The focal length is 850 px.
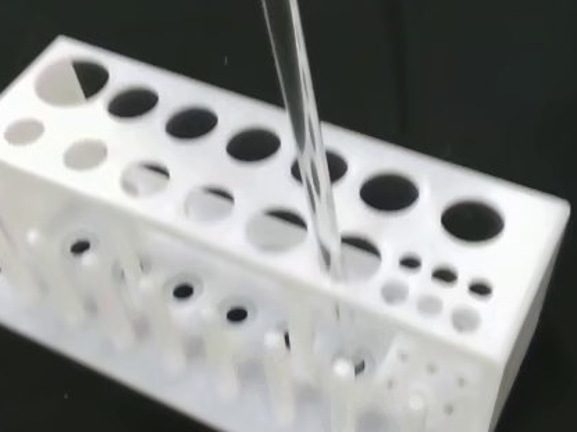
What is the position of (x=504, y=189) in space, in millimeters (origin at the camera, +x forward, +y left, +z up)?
(301, -76, 9)

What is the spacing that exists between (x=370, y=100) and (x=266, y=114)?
13.6 cm

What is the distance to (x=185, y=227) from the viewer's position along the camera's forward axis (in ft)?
0.989

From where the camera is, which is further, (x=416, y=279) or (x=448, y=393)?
(x=448, y=393)

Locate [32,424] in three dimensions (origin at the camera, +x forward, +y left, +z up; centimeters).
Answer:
(35.5, 10.6, -8.7)

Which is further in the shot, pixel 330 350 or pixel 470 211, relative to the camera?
pixel 470 211

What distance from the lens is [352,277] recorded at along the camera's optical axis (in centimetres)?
28.6

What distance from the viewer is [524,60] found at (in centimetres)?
46.8

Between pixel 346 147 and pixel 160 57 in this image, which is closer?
pixel 346 147

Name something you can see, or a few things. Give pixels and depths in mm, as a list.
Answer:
- rack (499, 268): 282 mm
- rod (291, 74): 200 mm

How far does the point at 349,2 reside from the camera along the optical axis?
0.509 metres

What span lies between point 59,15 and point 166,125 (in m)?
0.222

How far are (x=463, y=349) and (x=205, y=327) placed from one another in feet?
0.306

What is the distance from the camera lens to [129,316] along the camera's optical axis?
362 millimetres

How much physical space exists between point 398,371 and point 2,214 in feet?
0.588

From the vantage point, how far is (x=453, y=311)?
275 mm

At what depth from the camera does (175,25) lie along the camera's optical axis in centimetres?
50.7

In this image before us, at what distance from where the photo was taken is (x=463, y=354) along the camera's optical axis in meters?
0.269
